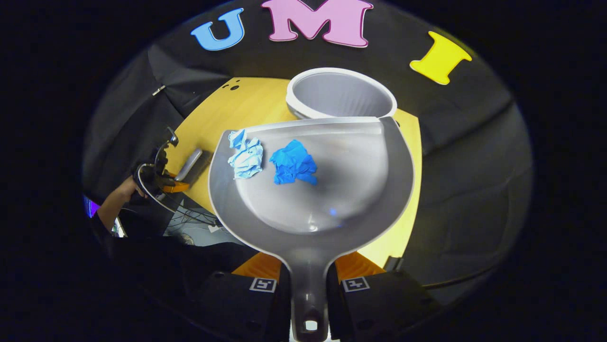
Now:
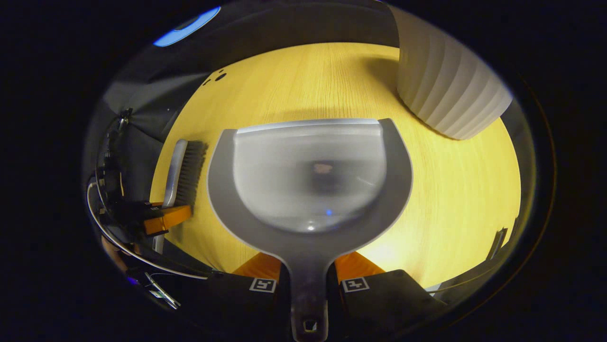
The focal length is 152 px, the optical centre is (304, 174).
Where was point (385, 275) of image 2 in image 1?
on the gripper
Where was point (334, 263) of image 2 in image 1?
on the gripper
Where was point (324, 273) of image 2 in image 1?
on the gripper
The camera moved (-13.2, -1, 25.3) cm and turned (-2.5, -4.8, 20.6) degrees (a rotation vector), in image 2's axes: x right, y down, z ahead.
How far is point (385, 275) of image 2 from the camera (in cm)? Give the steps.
Match in image 1: it moves with the camera, so can't triangulate
Estimated depth ~ 6.0 cm
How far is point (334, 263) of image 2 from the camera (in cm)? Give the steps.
Match in image 1: it moves with the camera, so can't triangulate
Estimated depth ~ 9.0 cm
